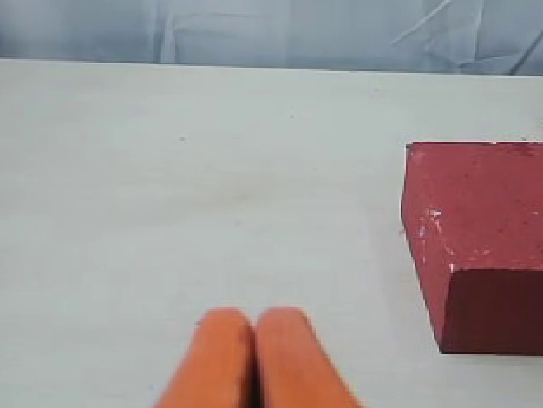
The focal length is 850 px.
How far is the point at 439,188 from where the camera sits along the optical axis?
0.447 meters

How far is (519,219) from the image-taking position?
16.67 inches

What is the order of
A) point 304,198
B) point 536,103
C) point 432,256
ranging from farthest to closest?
point 536,103, point 304,198, point 432,256

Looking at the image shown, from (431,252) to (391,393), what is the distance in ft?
0.249

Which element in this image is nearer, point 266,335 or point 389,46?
point 266,335

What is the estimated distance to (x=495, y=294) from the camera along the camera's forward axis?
39.7 cm

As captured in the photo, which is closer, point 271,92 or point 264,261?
point 264,261

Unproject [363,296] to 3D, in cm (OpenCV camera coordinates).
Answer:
(4.8, 4.8, 45.1)

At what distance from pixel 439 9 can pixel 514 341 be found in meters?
0.408

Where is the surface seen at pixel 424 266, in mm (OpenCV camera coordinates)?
(79, 32, 450)

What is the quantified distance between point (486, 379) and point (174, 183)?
0.231 metres

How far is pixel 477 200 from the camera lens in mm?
438

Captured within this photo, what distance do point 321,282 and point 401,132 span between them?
0.615 feet

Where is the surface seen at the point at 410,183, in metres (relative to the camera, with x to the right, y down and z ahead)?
(0.078, -0.012, 0.487)

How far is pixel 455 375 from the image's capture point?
0.404 metres

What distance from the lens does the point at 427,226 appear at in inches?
17.35

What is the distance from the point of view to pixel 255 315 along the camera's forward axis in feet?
1.428

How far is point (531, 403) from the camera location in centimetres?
39.1

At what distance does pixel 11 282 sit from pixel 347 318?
0.579 ft

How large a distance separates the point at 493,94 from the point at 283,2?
0.199 meters

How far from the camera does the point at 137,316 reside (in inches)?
16.93

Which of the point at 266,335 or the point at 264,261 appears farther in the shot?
the point at 264,261

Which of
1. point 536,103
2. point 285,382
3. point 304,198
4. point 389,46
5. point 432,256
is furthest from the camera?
point 389,46
